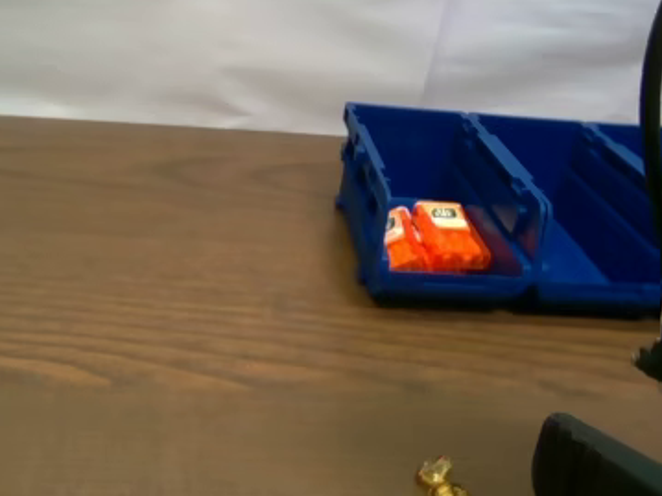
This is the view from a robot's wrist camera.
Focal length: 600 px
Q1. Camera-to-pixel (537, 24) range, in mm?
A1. I'd say 582 millimeters.

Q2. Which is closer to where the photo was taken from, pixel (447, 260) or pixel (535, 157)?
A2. It looks like pixel (447, 260) is nearer.

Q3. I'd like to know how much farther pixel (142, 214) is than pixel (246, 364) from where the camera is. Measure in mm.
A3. 109 millimeters, approximately.

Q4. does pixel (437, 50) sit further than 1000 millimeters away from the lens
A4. no

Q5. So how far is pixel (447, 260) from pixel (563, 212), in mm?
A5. 169 millimeters

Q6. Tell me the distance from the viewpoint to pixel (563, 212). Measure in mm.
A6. The camera is 524 millimeters from pixel (563, 212).

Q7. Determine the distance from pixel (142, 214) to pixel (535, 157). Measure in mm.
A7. Best guess: 321 millimeters.

